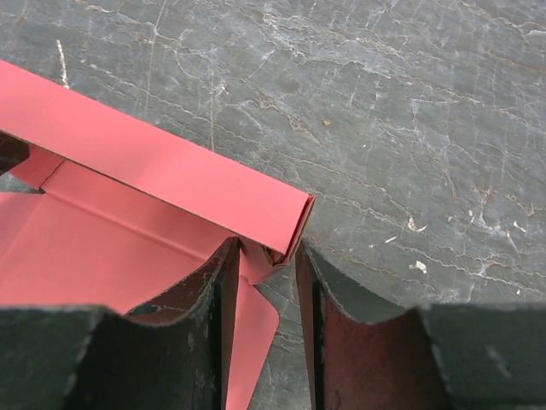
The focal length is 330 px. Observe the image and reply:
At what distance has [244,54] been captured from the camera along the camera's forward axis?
21.8cm

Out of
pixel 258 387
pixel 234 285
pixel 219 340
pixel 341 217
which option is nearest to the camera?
pixel 219 340

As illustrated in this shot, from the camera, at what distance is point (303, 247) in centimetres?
13.0

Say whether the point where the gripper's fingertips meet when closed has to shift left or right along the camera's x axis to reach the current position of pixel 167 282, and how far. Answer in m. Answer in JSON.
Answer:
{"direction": "left", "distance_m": 0.051}

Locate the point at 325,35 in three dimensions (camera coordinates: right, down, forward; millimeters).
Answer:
(38, -119, 232)

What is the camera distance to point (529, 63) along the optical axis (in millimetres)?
253

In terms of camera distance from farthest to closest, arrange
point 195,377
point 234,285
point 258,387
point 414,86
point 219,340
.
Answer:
point 414,86 > point 258,387 > point 234,285 > point 219,340 > point 195,377

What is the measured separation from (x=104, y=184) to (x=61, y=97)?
8.2 cm

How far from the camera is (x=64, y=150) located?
0.098m

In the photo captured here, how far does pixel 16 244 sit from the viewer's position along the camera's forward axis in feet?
0.540

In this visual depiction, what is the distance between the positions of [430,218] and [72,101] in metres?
0.193

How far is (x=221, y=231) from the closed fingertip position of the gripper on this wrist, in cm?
4.1

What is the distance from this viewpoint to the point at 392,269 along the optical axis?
19.0 centimetres

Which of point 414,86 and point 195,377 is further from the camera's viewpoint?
point 414,86

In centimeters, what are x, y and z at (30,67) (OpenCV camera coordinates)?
(-14.1, -8.0, 19.3)

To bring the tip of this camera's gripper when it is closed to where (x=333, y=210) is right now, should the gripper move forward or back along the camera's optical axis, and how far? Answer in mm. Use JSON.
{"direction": "forward", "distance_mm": 46}

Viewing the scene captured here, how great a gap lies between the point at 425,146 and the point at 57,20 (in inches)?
9.68

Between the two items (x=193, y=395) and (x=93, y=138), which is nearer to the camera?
(x=193, y=395)

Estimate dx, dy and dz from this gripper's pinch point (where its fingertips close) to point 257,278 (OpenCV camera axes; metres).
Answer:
(-0.005, 0.019, 0.019)

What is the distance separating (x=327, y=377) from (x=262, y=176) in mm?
63

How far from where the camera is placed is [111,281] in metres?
0.167

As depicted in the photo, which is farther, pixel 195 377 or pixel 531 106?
pixel 531 106

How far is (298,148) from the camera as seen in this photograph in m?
0.203

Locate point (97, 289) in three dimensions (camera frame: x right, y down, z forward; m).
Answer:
(-0.086, 0.042, 0.165)

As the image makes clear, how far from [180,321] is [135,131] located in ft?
0.221

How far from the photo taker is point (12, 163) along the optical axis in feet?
0.438

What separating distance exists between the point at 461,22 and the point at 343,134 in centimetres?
14.6
